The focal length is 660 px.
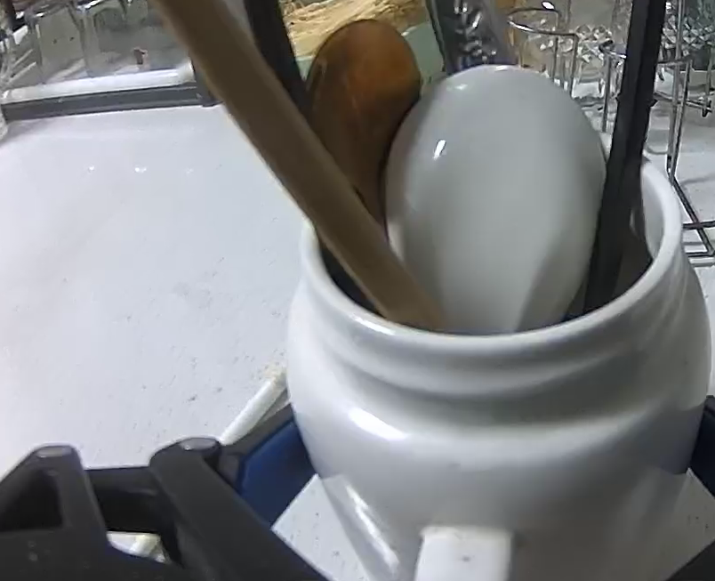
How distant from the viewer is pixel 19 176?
0.458 m

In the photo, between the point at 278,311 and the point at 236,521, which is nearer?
the point at 236,521

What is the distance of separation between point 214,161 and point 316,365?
1.082 feet

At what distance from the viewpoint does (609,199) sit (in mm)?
99

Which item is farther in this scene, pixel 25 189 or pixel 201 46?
pixel 25 189

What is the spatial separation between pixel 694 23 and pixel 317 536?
0.965 feet

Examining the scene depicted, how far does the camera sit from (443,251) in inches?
3.85

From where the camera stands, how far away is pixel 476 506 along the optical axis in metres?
0.090

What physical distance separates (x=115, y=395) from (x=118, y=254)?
10.5 cm

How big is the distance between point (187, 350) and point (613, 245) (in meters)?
0.220

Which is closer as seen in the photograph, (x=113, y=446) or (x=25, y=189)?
(x=113, y=446)

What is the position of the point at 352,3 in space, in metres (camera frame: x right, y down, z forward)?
(-0.008, -0.172, 0.371)

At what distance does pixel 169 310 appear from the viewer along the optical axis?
1.002 feet

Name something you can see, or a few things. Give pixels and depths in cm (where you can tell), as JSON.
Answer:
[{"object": "ceramic spoon", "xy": [494, 191], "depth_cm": 9.7}, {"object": "wooden spoon", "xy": [361, 107]}, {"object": "white mug", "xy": [501, 396], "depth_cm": 8.6}, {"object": "wooden stick", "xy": [204, 12], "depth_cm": 6.9}]

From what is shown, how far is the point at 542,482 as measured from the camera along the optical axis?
0.087 metres

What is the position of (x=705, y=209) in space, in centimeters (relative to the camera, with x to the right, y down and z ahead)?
(16.8, -3.9, 28.6)

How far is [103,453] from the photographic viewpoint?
0.247 metres

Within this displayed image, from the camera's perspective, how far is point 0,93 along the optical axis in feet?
1.731
